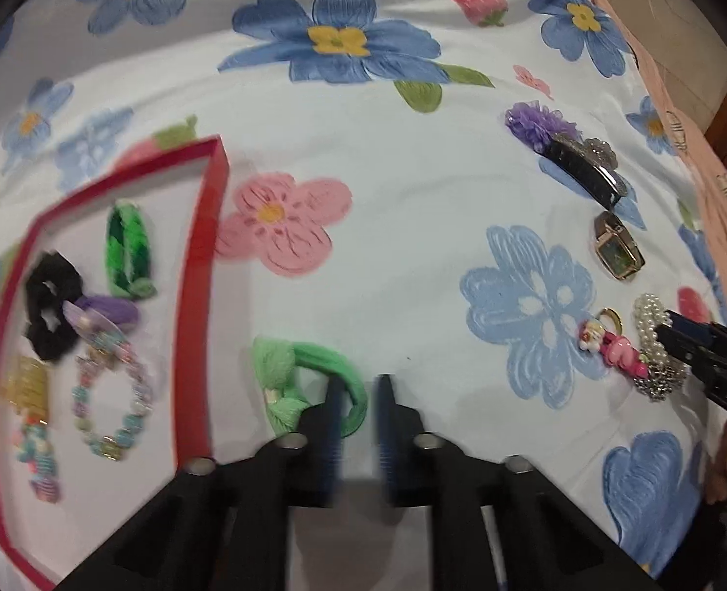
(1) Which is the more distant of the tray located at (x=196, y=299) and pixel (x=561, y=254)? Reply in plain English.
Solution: Looks like pixel (x=561, y=254).
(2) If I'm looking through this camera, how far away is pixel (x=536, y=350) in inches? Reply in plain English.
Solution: About 5.4 inches.
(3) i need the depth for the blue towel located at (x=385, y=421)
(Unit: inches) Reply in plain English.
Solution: I don't see any blue towel in this image.
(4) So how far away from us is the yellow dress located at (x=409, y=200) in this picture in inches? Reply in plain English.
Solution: The camera can't see the yellow dress from here.
